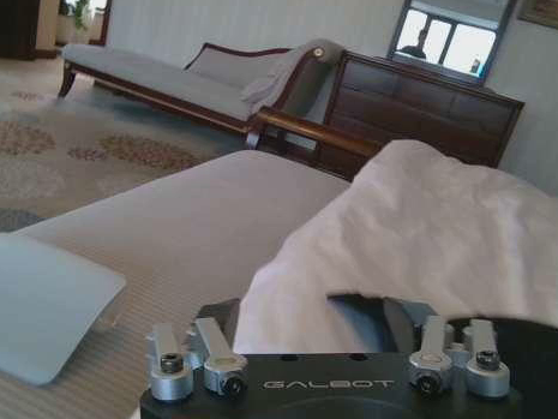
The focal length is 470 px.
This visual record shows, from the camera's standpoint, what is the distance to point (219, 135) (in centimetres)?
370.7

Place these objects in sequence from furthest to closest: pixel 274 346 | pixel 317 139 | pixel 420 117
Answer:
pixel 420 117, pixel 317 139, pixel 274 346

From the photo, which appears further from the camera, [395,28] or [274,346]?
[395,28]

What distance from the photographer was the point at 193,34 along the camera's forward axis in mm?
3852

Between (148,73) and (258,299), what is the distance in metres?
3.165

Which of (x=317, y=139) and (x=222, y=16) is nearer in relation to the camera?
(x=317, y=139)

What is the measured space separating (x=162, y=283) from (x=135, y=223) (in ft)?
0.673

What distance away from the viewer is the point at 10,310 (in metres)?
0.523

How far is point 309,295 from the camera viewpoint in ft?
1.231

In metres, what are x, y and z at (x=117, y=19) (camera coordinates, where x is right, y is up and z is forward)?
(-1.375, 1.612, 4.016)

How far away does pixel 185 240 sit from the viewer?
87.5 centimetres

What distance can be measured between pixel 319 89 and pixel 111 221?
106.48 inches

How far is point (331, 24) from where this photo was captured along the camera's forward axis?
11.509 feet

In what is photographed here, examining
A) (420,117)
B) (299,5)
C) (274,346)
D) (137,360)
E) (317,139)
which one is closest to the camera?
(274,346)

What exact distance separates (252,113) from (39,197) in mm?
1509

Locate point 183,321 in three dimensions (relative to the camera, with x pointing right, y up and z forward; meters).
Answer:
(-0.130, -0.151, 0.647)

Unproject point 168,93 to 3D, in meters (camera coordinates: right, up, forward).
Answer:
(-0.742, 0.785, 3.195)

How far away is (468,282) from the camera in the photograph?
1.902 feet

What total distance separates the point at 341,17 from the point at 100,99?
197.2cm

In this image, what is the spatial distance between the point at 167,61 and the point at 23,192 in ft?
7.707

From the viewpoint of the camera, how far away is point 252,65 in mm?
3577

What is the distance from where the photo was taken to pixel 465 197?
108.9 cm

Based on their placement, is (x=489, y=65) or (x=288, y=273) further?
(x=489, y=65)
